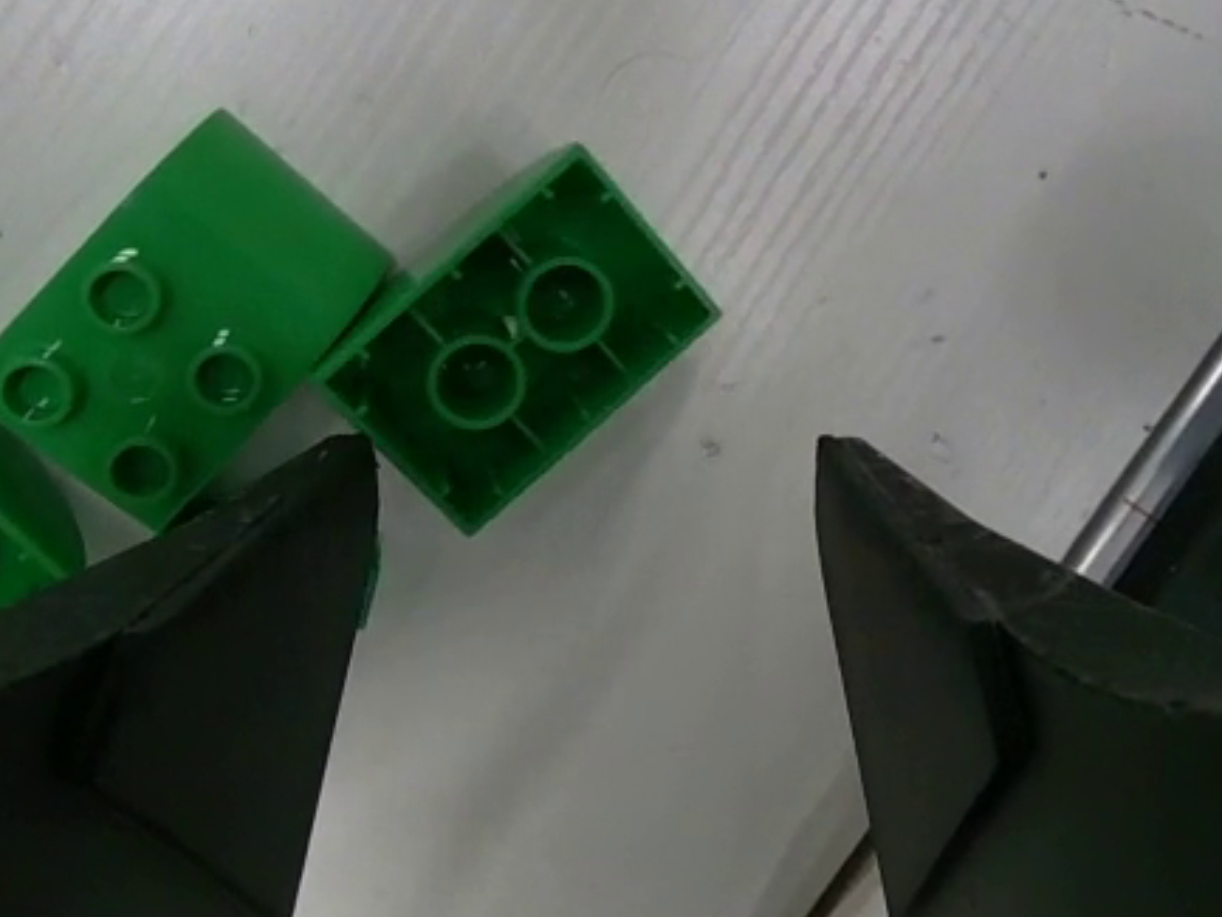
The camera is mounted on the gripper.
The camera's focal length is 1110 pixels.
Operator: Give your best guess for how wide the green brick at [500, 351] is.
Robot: 31 millimeters
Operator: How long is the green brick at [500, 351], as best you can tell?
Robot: 45 millimeters
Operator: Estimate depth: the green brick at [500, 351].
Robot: 147 millimeters
